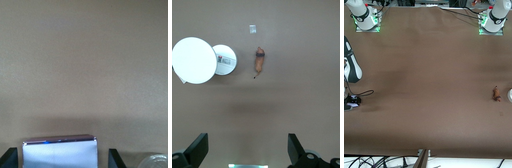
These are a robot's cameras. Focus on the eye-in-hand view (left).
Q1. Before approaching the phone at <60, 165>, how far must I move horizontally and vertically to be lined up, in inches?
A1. 0.1 inches to the left / 0.3 inches down

